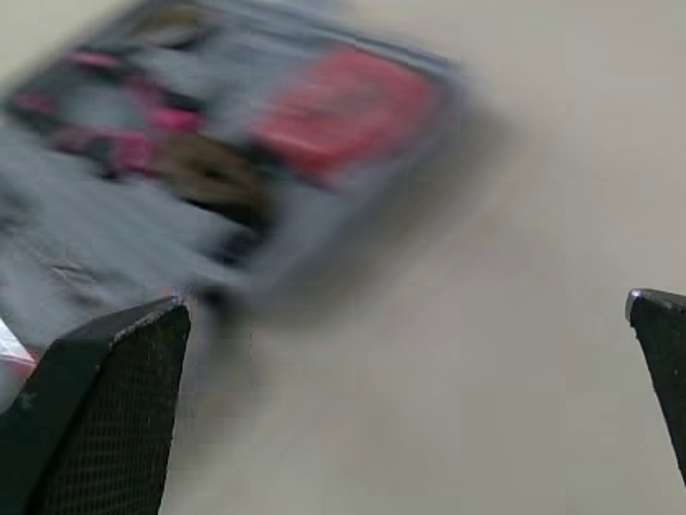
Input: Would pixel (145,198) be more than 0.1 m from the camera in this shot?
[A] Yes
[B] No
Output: A
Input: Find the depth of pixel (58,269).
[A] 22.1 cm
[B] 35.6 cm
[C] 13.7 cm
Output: A
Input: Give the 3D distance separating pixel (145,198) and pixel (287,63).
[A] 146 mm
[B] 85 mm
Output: B
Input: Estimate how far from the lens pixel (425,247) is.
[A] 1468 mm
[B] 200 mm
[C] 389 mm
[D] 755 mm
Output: B
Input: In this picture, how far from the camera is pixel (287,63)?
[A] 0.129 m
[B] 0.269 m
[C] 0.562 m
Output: B
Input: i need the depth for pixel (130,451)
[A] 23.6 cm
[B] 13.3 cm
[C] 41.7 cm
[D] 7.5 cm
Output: D
